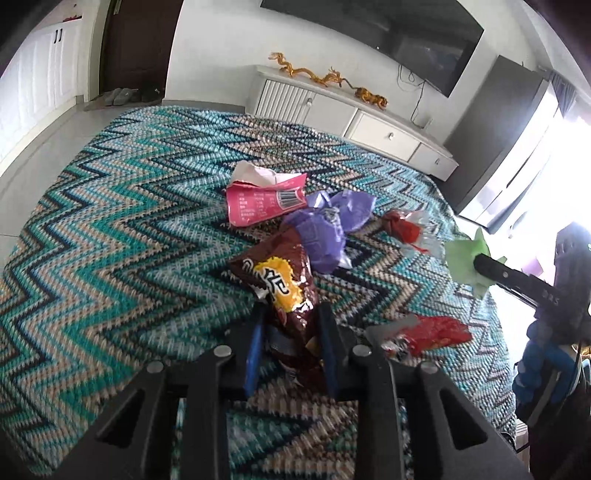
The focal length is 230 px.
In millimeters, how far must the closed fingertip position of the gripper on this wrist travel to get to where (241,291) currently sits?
35

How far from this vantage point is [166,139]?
0.700 feet

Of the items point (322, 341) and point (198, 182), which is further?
point (198, 182)

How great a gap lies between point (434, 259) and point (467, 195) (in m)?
1.97

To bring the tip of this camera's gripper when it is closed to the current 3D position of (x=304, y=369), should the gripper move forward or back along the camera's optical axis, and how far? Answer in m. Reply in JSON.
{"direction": "back", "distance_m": 0.027}

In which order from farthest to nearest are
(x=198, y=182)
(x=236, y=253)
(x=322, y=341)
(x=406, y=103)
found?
(x=406, y=103) → (x=198, y=182) → (x=236, y=253) → (x=322, y=341)

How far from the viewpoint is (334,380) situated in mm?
68

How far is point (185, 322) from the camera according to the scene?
118 millimetres

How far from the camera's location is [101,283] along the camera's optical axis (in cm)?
10.9

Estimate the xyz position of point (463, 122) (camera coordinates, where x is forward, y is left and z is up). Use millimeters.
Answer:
(1464, -1658, 1218)

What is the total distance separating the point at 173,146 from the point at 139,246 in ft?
0.45

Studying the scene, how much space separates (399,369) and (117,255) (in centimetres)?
17.5

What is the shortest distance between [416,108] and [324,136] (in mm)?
1764

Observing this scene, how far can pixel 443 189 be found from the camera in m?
1.80

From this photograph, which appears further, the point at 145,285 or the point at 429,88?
the point at 429,88

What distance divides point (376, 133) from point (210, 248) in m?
1.54

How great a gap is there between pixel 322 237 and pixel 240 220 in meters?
0.07

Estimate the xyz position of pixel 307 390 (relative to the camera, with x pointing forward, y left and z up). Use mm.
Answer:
(116, -9, -84)

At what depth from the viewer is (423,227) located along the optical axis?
199mm

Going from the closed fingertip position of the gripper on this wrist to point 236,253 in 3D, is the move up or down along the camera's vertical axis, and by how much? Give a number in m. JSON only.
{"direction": "up", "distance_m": 0.031}

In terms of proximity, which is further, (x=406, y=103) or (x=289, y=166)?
(x=406, y=103)

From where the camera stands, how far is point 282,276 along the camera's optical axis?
112mm

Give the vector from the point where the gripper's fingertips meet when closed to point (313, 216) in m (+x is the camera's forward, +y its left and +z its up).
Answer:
(0.009, -0.013, 0.055)

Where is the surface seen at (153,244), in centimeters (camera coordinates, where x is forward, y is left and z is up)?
(13.9, 9.8, 0.3)

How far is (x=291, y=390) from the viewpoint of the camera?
11.4 centimetres

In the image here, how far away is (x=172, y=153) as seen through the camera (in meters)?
0.20

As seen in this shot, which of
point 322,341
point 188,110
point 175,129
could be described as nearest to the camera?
point 322,341
